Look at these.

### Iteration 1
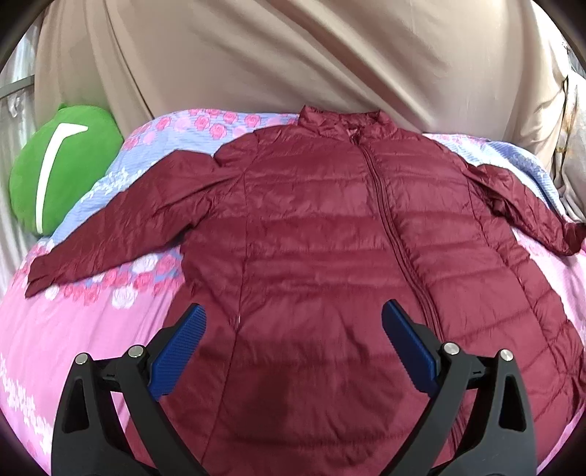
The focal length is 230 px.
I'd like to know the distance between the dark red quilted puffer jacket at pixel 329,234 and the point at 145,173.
12.9 inches

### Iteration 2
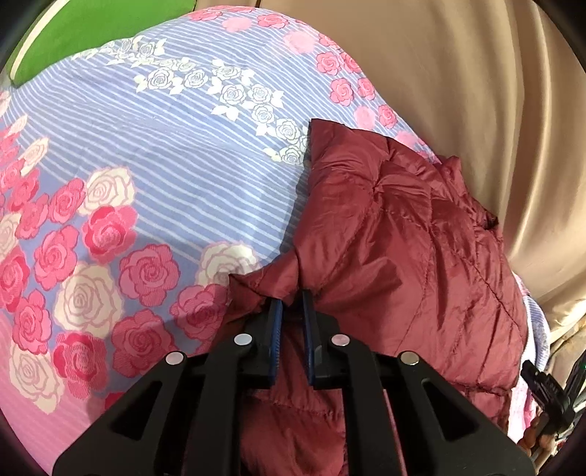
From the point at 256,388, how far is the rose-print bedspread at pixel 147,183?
4.9 inches
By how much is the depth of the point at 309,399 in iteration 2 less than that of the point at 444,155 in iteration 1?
9.3 inches
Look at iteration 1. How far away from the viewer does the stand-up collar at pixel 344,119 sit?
16.0 inches
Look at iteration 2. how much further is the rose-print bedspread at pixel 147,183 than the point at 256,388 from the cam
1.8 inches
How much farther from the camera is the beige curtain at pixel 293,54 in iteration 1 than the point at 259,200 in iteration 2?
6.2 inches
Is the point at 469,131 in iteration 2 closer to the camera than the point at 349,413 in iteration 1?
No
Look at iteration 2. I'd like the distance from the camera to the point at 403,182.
7.4 inches
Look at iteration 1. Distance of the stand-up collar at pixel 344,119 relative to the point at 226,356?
17.9 inches
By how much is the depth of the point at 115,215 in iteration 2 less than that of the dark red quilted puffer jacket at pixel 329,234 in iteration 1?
6.2 inches
